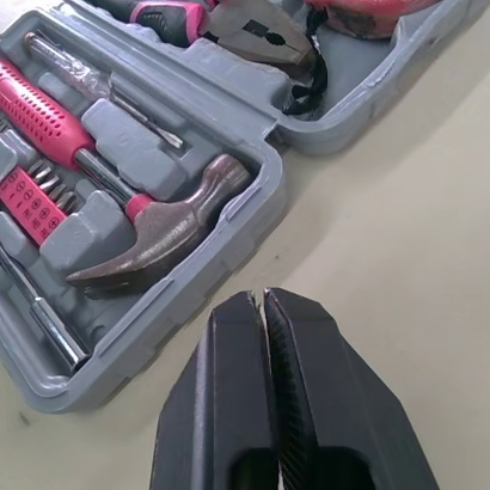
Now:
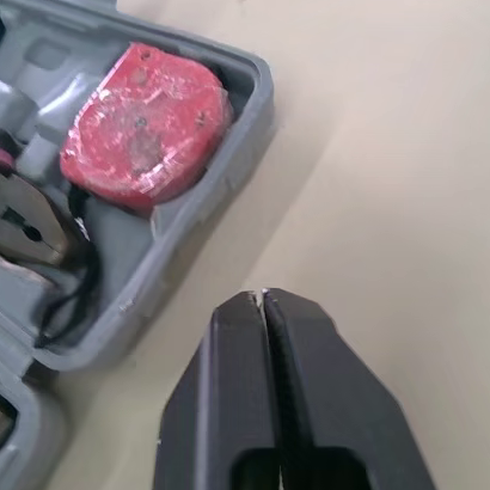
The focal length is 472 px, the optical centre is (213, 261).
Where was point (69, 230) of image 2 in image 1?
[308, 40]
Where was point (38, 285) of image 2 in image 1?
[281, 75]
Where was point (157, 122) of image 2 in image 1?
out of view
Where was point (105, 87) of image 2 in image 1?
out of view
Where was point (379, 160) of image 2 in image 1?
out of view
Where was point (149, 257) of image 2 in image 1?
[395, 52]
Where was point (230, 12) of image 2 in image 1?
out of view
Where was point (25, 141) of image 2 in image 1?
out of view
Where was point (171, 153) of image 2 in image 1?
out of view
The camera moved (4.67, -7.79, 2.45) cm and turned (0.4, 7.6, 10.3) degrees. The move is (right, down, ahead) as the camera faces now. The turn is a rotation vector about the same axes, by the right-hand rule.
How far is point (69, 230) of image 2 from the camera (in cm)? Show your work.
Match in image 1: (308, 40)
Lens distortion: small
Corrected for the turn = (308, 40) rotated by (-0.4, -7.6, -10.3) degrees = (204, 39)
Disparity in y = 39 - 230 = -191 px
Pixels from centre = 39 - 261 = -222 px
Depth = (focal length × move down - pixels from centre × move ahead) / disparity = (472 × (-7.79) - (-222) × 2.45) / (-191) = (-3676.88 - (-543.9)) / (-191) = -3132.98 / (-191) = 16.4 cm
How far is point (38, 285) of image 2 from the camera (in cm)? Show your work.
Match in image 1: (281, 75)
Lens distortion: small
Corrected for the turn = (281, 75) rotated by (-0.4, -7.6, -10.3) degrees = (185, 76)
Disparity in y = 76 - 285 = -209 px
Pixels from centre = 76 - 261 = -185 px
Depth = (focal length × move down - pixels from centre × move ahead) / disparity = (472 × (-7.79) - (-185) × 2.45) / (-209) = (-3676.88 - (-453.25)) / (-209) = -3223.63 / (-209) = 15.4 cm
